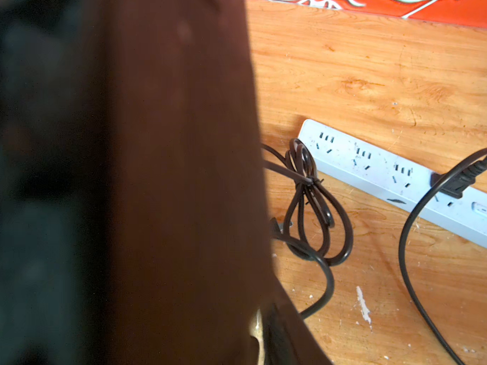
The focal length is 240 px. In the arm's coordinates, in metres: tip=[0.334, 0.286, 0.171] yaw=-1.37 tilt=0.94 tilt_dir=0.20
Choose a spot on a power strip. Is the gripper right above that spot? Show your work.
Power strip: pixel (482, 218)
Going straight down, the gripper lands at: (222, 281)
Offset right in the picture ≈ 0.263 m
Offset up in the picture ≈ 0.056 m
Picture right, in the arm's axes = (cos(yaw), sin(yaw)) = (cos(-1.37), sin(-1.37)) = (0.199, -0.980)
Picture up, in the arm's axes = (-sin(yaw), cos(yaw)) = (0.980, 0.199)
Move = offset right * picture right + offset up * picture up = 0.263 * (0.199, -0.980) + 0.056 * (0.980, 0.199) = (0.107, -0.247) m
Target = tip + move = (0.334, 0.286) + (0.107, -0.247) = (0.441, 0.039) m
Length of the move = sqrt(0.107^2 + (-0.247)^2) = 0.269 m
Lined up (within 0.02 m)? 0.269 >= 0.02, so no
